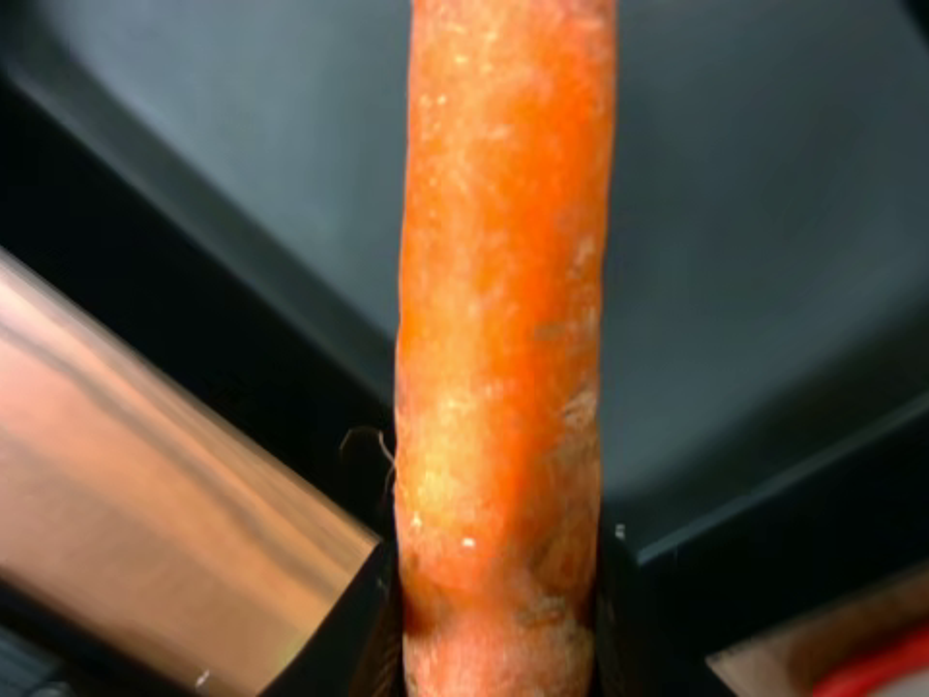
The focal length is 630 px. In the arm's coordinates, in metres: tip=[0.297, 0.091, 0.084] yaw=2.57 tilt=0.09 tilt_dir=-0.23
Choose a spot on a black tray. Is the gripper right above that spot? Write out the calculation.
Black tray: at (813, 213)
Going straight down, the gripper lands at: (530, 314)
Gap right in the image ≈ 0.071 m
Gap up in the image ≈ 0.032 m
Image right, in the arm's axes = (cos(yaw), sin(yaw)) = (cos(2.57), sin(2.57)) = (-0.841, 0.541)
Image up, in the arm's axes = (-sin(yaw), cos(yaw)) = (-0.541, -0.841)
Move = gap right × image right + gap up × image up = 0.071 × (-0.841, 0.541) + 0.032 × (-0.541, -0.841) = (-0.077, 0.011) m
Goal = tip + move = (0.297, 0.091) + (-0.077, 0.011) = (0.220, 0.102) m
Distance to move = √((-0.077)² + 0.011²) = 0.078 m
Lined up (within 0.02 m)? 0.078 ≥ 0.02, so no
